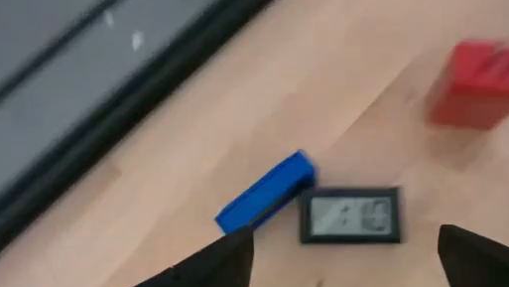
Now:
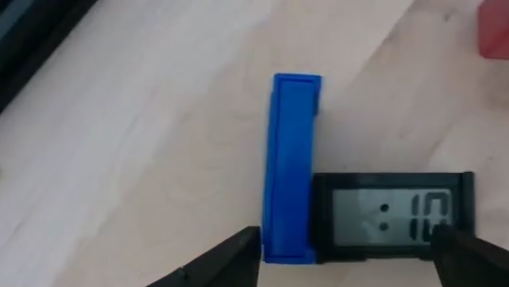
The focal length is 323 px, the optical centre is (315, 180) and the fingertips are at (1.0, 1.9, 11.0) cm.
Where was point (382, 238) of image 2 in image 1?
[344, 229]
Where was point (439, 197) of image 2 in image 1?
[381, 202]
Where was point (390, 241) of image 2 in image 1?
[349, 231]
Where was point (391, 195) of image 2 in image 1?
[350, 201]
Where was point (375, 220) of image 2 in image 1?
[339, 217]
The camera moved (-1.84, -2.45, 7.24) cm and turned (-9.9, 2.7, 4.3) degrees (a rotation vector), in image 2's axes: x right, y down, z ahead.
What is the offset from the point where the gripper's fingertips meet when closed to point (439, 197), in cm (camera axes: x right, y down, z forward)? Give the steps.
Same point in image 1: (381, 202)
Lens distortion: small
Corrected for the turn = (381, 202) rotated by (9.9, -2.7, -4.3) degrees = (365, 142)
Parallax in x = 365 - 439 = -74 px
Pixels from centre = 365 - 315 = 50 px
Depth = (focal length * move right - pixels from centre * move ahead) / parallax = (323 * (-1.84) - 50 * 7.24) / (-74) = (-594.32 - 362) / (-74) = -956.32 / (-74) = 12.9 cm
Right of the camera = (x - centre x) * depth / focal length = (439 - 315) * 12.9 / 323 = 5.0 cm
Down from the camera = (y - centre y) * depth / focal length = (197 - 180) * 12.9 / 323 = 0.7 cm
From the fingertips = (right, down, depth) - fingertips = (5.0, 0.7, 12.9) - (1.0, 1.9, 11.0) = (4.0, -1.2, 1.9) cm
Would closing now pinch that exact spot? no
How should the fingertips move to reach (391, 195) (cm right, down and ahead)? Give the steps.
Same point in image 1: (350, 201)
Lens distortion: small
Corrected for the turn = (350, 201) rotated by (9.9, -2.7, -4.3) degrees = (334, 143)
Parallax in x = 334 - 391 = -57 px
Pixels from centre = 334 - 315 = 19 px
Depth = (focal length * move right - pixels from centre * move ahead) / parallax = (323 * (-1.84) - 19 * 7.24) / (-57) = (-594.32 - 137.56) / (-57) = -731.88 / (-57) = 12.8 cm
Right of the camera = (x - centre x) * depth / focal length = (391 - 315) * 12.8 / 323 = 3.0 cm
Down from the camera = (y - centre y) * depth / focal length = (195 - 180) * 12.8 / 323 = 0.6 cm
From the fingertips = (right, down, depth) - fingertips = (3.0, 0.6, 12.8) - (1.0, 1.9, 11.0) = (2.0, -1.3, 1.8) cm
Would closing now pinch that exact spot? no
